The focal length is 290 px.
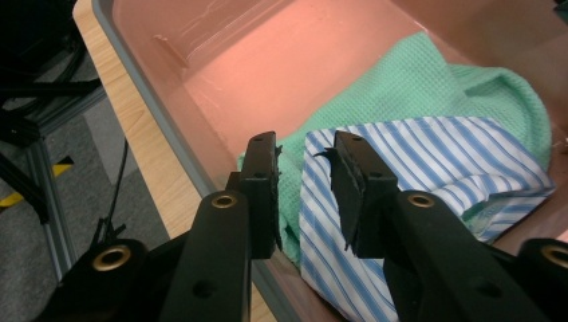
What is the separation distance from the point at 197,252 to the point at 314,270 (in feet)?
0.31

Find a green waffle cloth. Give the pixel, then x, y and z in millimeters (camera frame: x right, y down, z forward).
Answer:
(414, 86), at (80, -46, 179)

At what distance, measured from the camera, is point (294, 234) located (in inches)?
6.02

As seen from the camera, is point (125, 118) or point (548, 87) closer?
point (548, 87)

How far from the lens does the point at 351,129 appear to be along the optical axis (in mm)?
176

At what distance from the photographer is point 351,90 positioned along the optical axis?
0.616 ft

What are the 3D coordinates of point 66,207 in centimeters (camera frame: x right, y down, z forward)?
(-77.0, 16.2, 101.9)

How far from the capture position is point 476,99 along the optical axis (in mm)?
183

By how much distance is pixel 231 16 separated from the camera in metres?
0.25

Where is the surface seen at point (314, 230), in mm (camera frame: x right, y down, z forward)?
(15, 33, 142)

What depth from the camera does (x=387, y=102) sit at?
17.8 cm

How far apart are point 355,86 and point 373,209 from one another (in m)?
0.12

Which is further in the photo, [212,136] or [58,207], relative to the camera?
[58,207]

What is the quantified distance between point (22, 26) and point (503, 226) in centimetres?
153.9

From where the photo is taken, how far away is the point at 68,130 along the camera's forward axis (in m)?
1.13

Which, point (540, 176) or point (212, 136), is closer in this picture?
point (540, 176)

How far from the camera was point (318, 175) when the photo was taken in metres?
0.16

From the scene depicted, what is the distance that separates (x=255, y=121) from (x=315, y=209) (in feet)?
0.33
